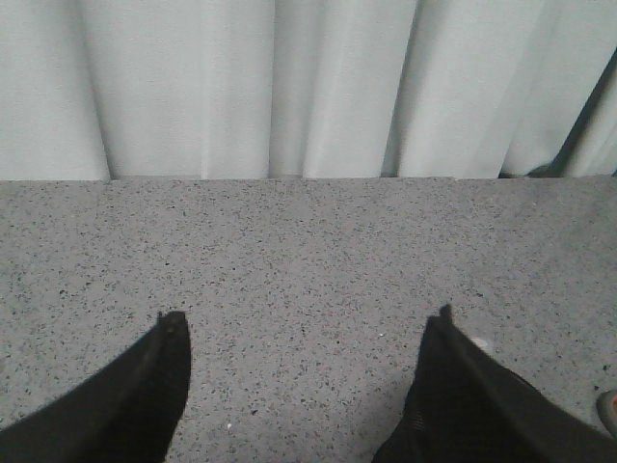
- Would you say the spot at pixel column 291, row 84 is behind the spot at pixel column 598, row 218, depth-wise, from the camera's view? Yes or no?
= No.
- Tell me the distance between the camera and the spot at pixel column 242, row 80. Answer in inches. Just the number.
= 16.2
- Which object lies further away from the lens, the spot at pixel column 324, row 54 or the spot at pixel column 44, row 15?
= spot at pixel column 324, row 54
